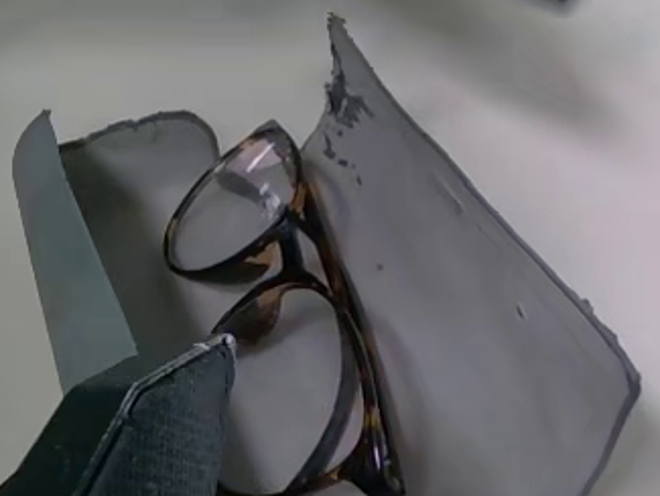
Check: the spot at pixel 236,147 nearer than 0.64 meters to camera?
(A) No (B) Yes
B
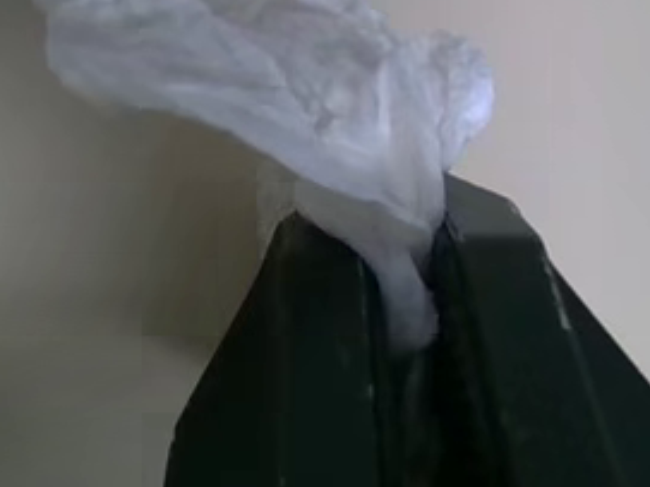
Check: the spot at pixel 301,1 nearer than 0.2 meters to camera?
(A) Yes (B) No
A
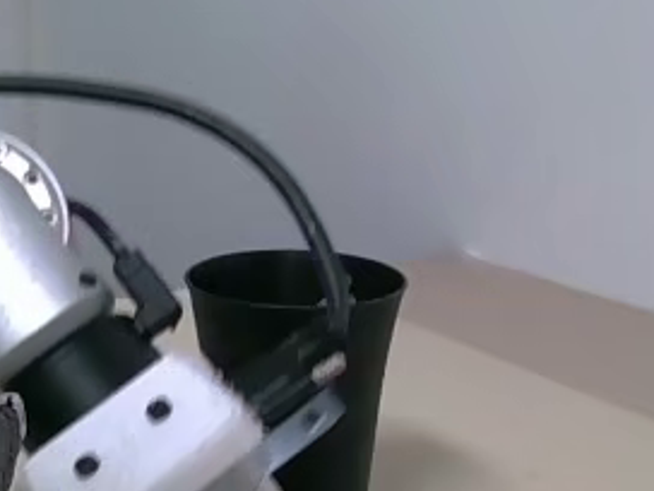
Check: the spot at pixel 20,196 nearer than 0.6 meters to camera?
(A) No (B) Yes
B
